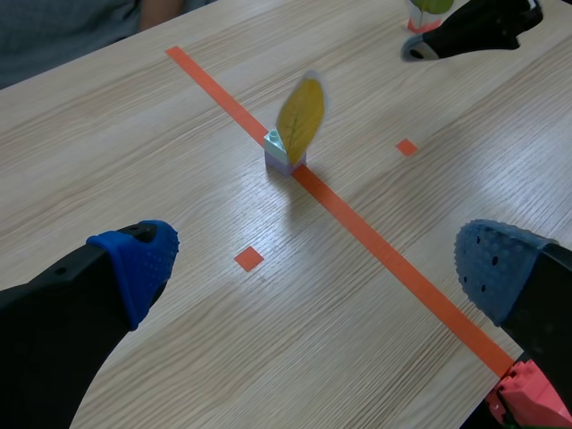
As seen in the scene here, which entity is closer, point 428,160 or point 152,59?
point 428,160

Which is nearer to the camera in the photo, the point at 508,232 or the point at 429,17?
the point at 508,232

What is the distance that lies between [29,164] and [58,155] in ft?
0.10

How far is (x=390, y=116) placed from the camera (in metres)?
0.41

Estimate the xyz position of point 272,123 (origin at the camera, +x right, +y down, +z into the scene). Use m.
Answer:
(-0.020, -0.112, 0.403)

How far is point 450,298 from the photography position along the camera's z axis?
0.30m

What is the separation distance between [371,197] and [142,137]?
0.26 m

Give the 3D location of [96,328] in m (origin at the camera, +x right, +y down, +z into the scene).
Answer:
(-0.044, 0.024, 0.079)

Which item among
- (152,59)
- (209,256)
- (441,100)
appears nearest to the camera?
(209,256)

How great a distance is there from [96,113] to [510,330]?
1.508ft

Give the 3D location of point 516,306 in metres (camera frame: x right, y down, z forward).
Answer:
(0.058, 0.022, 0.088)

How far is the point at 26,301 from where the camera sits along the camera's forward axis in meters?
0.06

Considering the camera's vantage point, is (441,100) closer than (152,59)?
Yes

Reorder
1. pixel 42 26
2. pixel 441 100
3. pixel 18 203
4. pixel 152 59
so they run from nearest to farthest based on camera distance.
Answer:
pixel 18 203, pixel 441 100, pixel 152 59, pixel 42 26

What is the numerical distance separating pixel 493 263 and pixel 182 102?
1.330 ft

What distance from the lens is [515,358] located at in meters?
0.28

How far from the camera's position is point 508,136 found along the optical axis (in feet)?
1.28

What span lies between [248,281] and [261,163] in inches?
5.22

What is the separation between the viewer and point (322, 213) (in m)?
0.35

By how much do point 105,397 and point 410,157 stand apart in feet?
1.18

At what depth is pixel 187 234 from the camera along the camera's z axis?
1.105ft

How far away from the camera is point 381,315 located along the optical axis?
29.8cm

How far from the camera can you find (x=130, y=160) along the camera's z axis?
38.0cm
